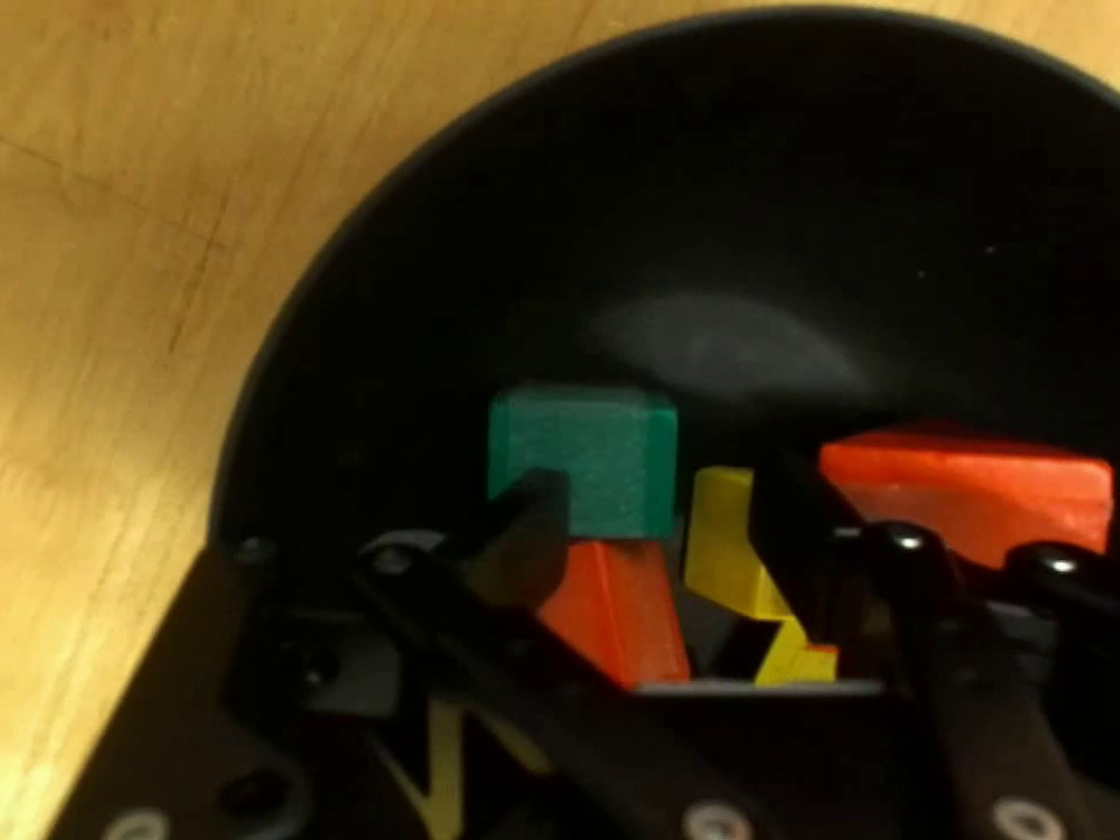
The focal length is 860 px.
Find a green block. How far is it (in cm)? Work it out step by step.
Position in the image: (596, 433)
Edges: (488, 459), (674, 465)
Span in pixels = √((674 - 488)² + (465 - 459)²) = 186 px
Real span ≈ 3.6 cm
Depth = focal length · real span / span in pixels = 860 · 3.6 / 186 = 16.6 cm
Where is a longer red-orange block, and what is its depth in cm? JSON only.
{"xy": [996, 491], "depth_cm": 15.0}
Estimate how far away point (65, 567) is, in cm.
19.2
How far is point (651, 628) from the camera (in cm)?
17.0
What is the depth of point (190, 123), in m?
0.176
